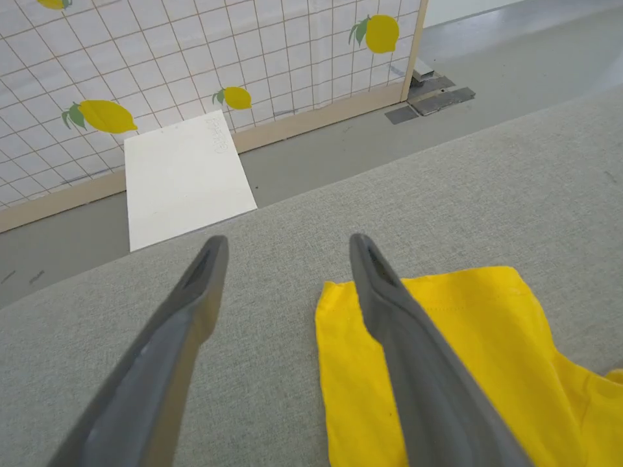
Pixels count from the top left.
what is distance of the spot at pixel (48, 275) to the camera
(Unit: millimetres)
641 millimetres
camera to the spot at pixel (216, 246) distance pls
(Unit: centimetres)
10 centimetres
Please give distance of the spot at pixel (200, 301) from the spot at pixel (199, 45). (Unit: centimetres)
62 centimetres
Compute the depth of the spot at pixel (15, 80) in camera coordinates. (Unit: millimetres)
458 millimetres
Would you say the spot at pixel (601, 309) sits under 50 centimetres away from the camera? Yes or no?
yes
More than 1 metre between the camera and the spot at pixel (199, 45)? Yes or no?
no
